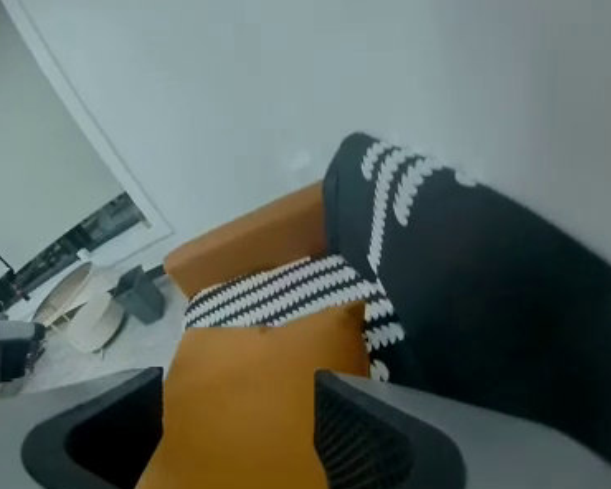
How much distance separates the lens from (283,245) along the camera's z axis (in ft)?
2.41

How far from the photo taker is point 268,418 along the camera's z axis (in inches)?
12.04

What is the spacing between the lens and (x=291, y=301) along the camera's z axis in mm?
620

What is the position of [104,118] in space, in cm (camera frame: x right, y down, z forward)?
(-99.0, -68.9, 95.1)

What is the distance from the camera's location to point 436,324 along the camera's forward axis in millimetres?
385

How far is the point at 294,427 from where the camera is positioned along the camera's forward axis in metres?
0.29

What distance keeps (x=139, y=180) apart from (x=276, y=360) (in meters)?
1.32

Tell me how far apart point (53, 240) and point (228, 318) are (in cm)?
174.2

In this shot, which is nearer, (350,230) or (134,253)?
(350,230)

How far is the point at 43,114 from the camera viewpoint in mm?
846

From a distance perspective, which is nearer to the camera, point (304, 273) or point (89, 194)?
point (304, 273)

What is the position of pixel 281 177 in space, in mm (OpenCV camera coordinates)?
(-128, -385, 1425)

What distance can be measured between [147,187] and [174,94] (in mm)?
535

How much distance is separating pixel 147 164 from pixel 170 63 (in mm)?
543

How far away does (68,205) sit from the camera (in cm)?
116.7

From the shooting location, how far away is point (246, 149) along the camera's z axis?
1.28m

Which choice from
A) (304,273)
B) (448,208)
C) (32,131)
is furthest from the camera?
(32,131)

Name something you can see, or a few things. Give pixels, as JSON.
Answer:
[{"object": "cushion", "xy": [243, 468]}]
